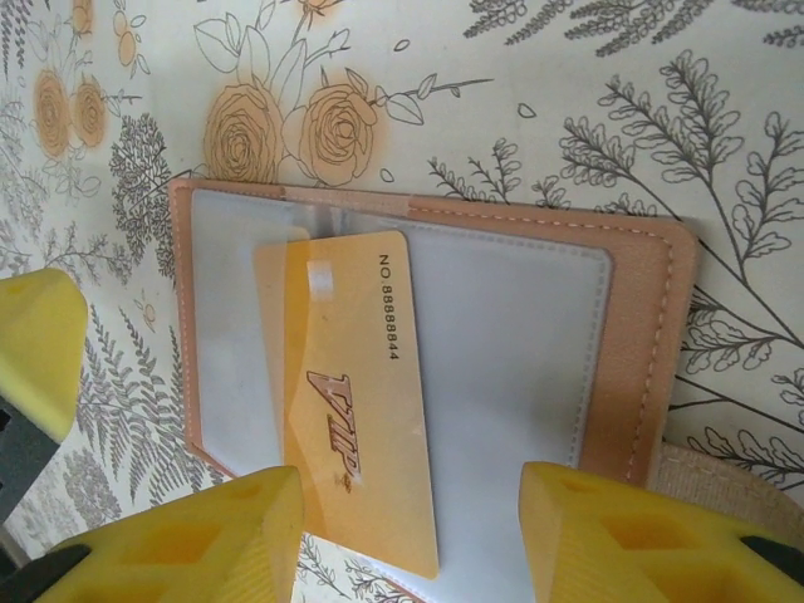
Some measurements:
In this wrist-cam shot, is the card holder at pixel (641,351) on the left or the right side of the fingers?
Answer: Right
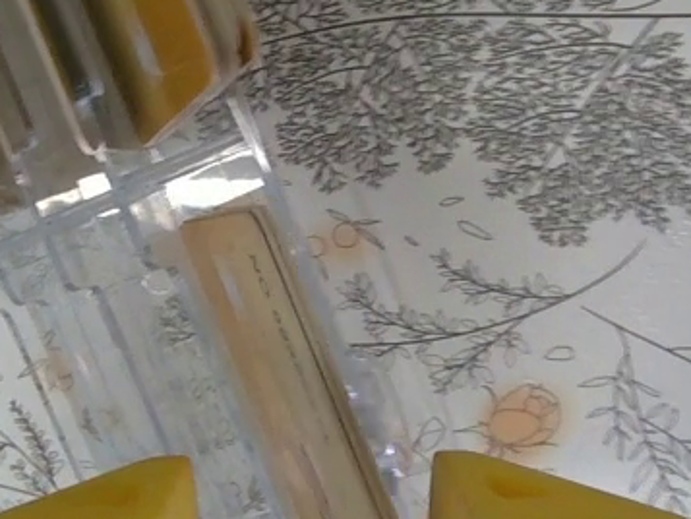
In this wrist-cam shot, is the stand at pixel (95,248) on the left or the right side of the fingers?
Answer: Left
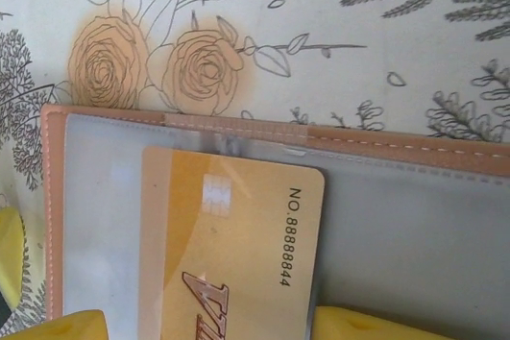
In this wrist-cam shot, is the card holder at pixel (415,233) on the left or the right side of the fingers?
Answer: Right
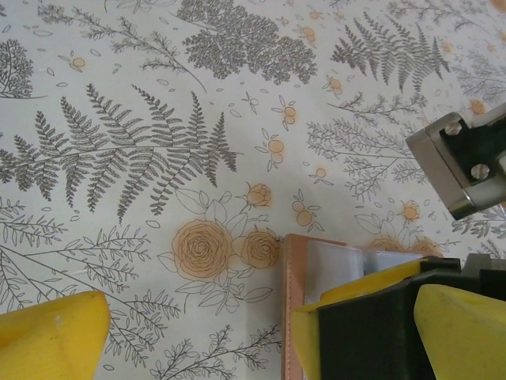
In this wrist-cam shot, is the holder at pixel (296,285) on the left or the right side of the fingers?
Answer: Right
